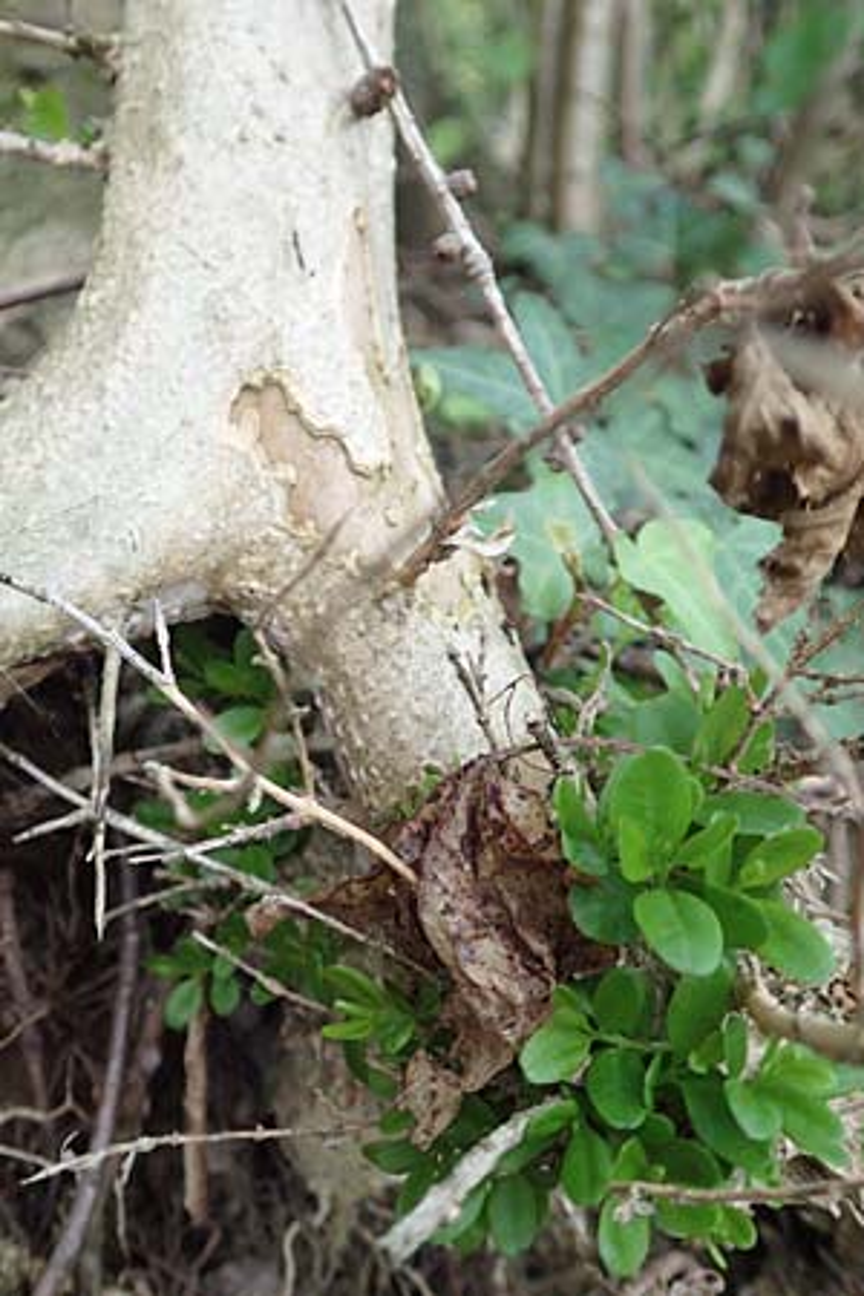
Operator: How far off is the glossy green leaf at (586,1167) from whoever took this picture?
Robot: 47.0 cm
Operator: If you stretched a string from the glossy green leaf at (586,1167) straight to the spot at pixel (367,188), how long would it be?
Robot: 26.5 cm
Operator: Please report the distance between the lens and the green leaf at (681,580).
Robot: 52.5 cm
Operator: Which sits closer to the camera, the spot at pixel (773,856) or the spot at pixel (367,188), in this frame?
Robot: The spot at pixel (773,856)
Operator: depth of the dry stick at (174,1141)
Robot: 49.6 cm
